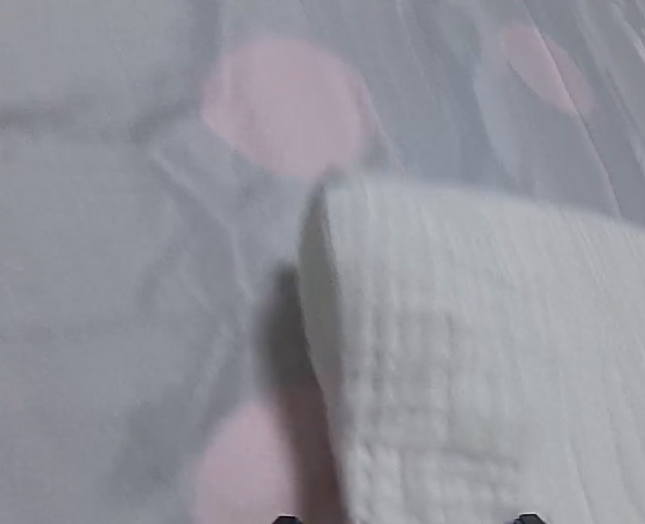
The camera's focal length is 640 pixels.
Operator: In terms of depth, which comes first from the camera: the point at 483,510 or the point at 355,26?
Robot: point at 483,510
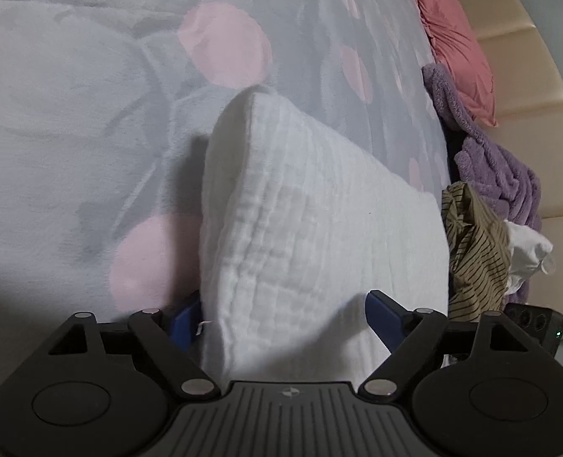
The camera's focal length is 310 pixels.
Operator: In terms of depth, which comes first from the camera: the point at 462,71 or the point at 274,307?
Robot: point at 274,307
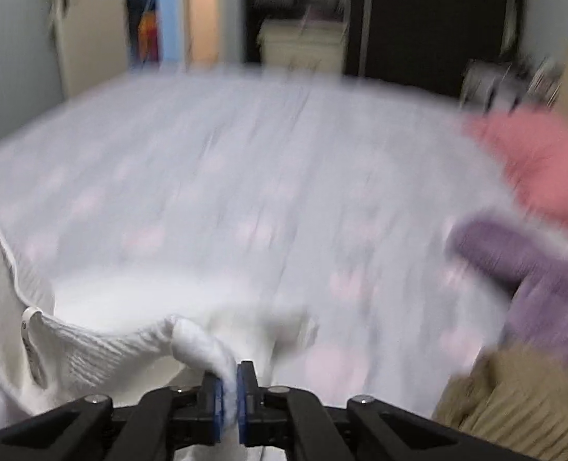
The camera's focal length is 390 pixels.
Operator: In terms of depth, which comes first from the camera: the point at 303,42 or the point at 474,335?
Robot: point at 474,335
